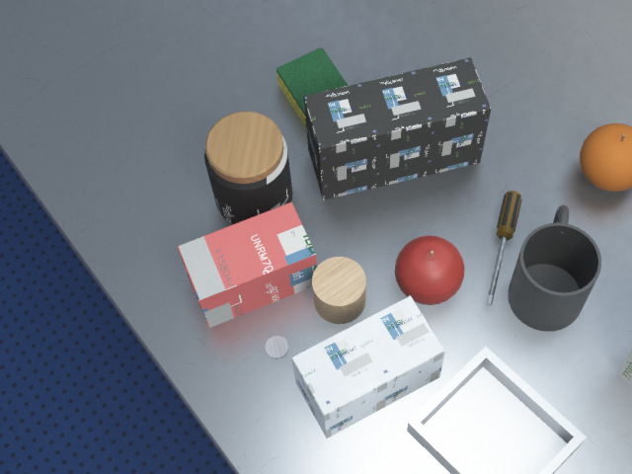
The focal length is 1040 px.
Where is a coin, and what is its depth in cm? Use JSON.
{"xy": [276, 347], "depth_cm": 101.8}
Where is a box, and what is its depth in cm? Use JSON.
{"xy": [368, 366], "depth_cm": 92.8}
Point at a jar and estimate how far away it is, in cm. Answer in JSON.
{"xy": [247, 166], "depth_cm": 98.5}
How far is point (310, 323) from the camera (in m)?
1.030
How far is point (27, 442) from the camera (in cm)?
175.3
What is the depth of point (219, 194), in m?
1.027
